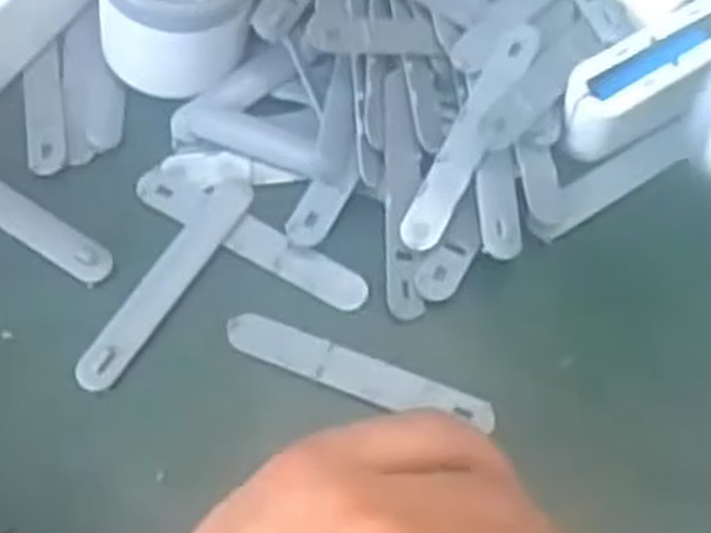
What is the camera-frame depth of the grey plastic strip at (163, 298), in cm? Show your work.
Opposite edges: (243, 182), (83, 389)
Actual size across the view ≈ 9.4 cm
Size in pixels = √((243 - 83)² + (389 - 182)²) = 262 px
Focal length ≈ 1080 px
Distance = focal length × actual size / size in pixels = 1080 × 9.4 / 262 = 38.7 cm
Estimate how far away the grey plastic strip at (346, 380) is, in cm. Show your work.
Opposite edges: (227, 326), (494, 428)
Actual size across the view ≈ 9.8 cm
Size in pixels = √((494 - 227)² + (428 - 326)²) = 286 px
Distance = focal length × actual size / size in pixels = 1080 × 9.8 / 286 = 37.0 cm
